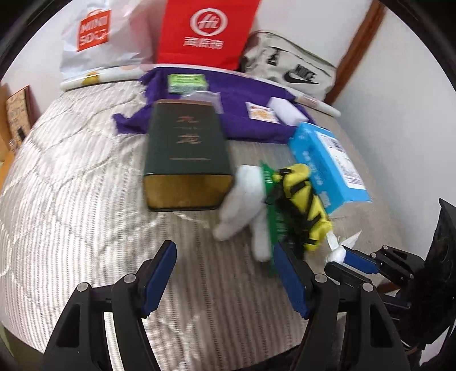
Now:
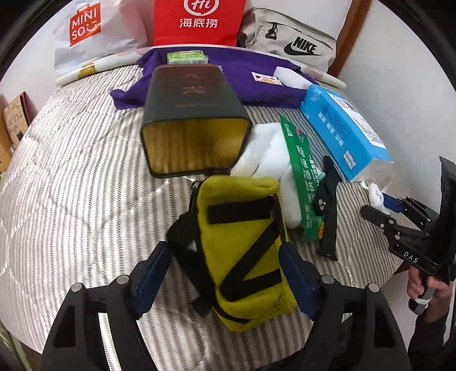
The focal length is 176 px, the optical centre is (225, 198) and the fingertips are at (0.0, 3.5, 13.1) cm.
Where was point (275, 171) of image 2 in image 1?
[252, 216]
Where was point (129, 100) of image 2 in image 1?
[131, 127]
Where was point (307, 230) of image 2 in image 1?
[275, 265]
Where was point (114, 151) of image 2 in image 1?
[114, 179]
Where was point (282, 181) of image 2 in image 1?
[257, 224]
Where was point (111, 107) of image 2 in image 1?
[112, 129]
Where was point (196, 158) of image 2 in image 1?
[186, 198]
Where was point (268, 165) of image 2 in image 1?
[246, 211]
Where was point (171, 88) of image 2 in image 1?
[169, 132]
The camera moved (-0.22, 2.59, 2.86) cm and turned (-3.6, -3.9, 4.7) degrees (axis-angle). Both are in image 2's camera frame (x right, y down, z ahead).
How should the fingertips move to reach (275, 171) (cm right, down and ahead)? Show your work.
Same point in image 1: (252, 216)
Lens distortion: small
Without the rotation = (252, 216) rotated by (3.6, 3.9, -4.7) degrees = (265, 202)
Parallax in y = 202 - 171 = 31 px
Pixels from centre = 202 - 198 = 4 px
Depth = (focal length * move down - pixels from centre * move ahead) / parallax = (176 * 2.59 - 4 * 2.86) / 31 = (455.84 - 11.44) / 31 = 444.4 / 31 = 14.3 cm
Right of the camera ≈ 4.3 cm
Down from the camera ≈ -2.3 cm
Offset = (right, down, depth) - fingertips = (4.3, -2.3, 14.3) - (0.0, 3.5, 13.1) = (4.3, -5.8, 1.2) cm
Between the fingers? no
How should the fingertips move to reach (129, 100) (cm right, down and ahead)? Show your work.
Same point in image 1: (131, 127)
Lens distortion: too large to triangulate
Depth by eye ≈ 17.8 cm
Right of the camera ≈ -12.5 cm
Down from the camera ≈ -12.7 cm
Offset = (right, down, depth) - fingertips = (-12.5, -12.7, 17.8) - (0.0, 3.5, 13.1) = (-12.5, -16.2, 4.7) cm
Between the fingers? no
